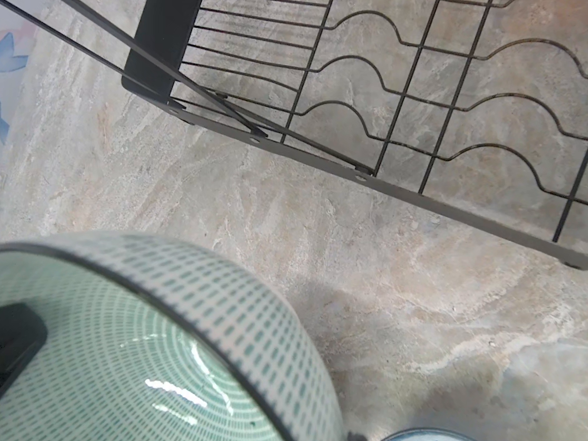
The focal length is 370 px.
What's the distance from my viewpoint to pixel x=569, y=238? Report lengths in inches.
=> 9.0 in
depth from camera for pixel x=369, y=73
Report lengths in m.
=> 0.316 m
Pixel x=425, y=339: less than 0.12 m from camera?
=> nope
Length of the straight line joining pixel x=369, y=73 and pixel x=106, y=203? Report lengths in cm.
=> 32.9 cm
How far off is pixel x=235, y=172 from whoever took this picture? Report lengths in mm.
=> 376 mm
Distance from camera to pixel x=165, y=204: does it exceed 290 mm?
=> yep
